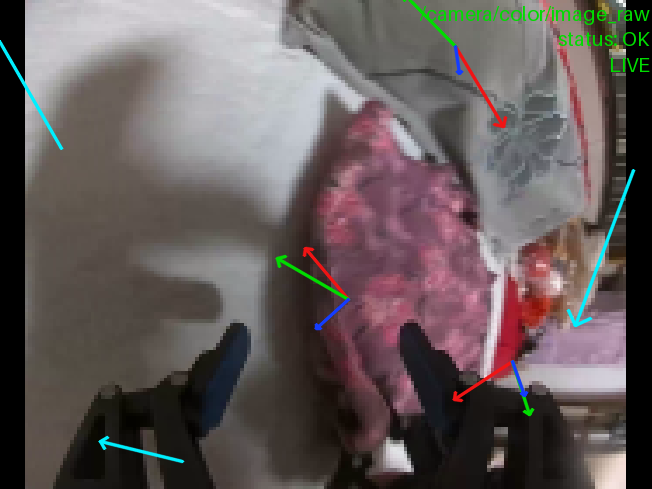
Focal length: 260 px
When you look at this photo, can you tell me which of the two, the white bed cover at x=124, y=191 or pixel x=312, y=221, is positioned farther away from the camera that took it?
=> pixel x=312, y=221
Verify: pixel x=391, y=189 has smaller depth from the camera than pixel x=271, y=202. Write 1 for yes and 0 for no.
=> 0
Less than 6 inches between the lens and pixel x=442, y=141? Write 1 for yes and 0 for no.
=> 0
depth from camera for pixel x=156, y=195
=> 4.7 inches
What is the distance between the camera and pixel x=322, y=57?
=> 7.3 inches
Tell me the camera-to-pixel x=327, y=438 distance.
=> 7.1 inches
